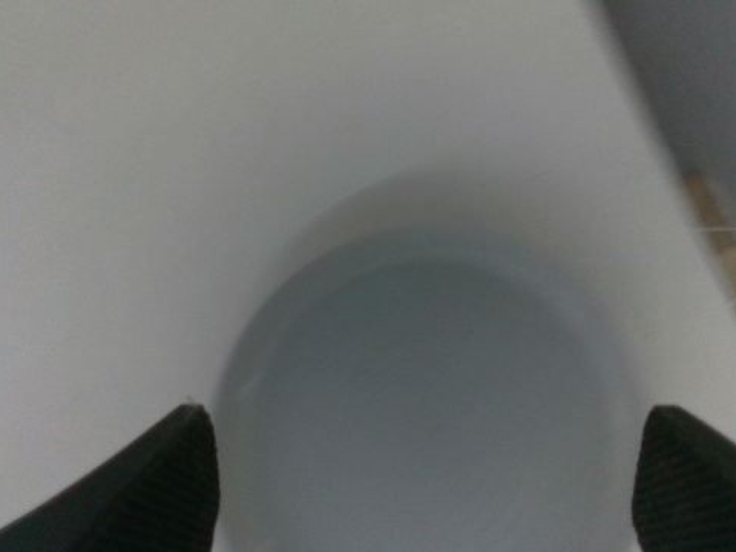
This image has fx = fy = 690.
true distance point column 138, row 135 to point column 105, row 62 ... 1.7 in
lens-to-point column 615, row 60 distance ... 12.1 in
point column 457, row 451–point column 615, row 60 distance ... 7.3 in
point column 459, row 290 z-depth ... 12.1 in
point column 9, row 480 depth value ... 13.2 in
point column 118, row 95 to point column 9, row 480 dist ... 7.6 in
